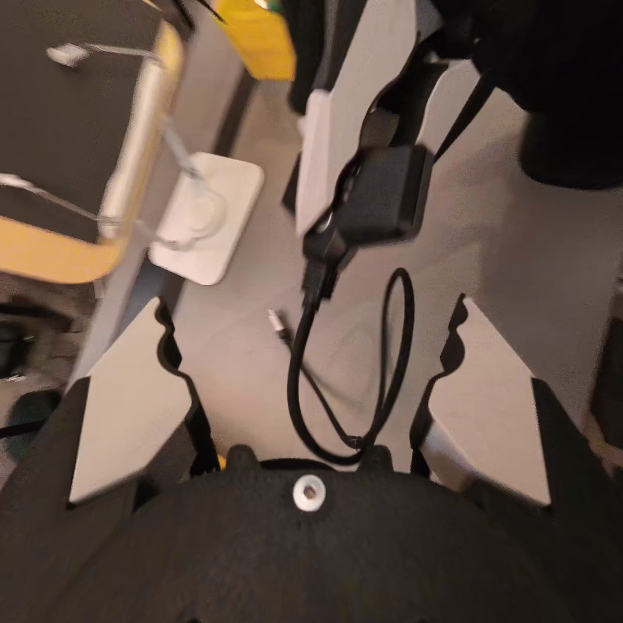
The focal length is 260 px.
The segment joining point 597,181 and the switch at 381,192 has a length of 14.5 in.
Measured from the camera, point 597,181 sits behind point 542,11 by 4.7 in.
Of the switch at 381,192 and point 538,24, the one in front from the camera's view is the switch at 381,192.
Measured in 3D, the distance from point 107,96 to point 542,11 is 15.7 in.
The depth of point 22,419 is 55.5 in.
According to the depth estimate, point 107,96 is 11.2 in from the camera.
